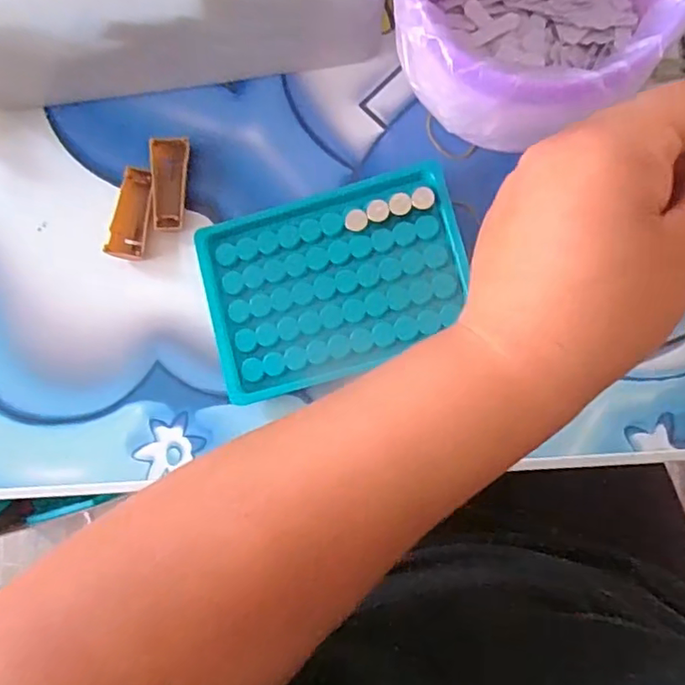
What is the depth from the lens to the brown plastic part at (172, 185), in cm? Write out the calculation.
Opposite edges: (169, 138), (169, 231)
Actual span parallel to the image plane ≈ 5.0 cm
Span in pixels = 231 - 138 = 93 px
Focal length ≈ 580 px
Distance from the camera = focal length × actual span / span in pixels = 580 × 5.0 / 93 = 31.2 cm
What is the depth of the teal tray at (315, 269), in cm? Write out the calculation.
Opposite edges: (211, 322), (464, 246)
Actual span parallel to the image plane ≈ 13.5 cm
Span in pixels = √((464 - 211)² + (322 - 246)²) = 264 px
Distance from the camera = focal length × actual span / span in pixels = 580 × 13.5 / 264 = 29.7 cm
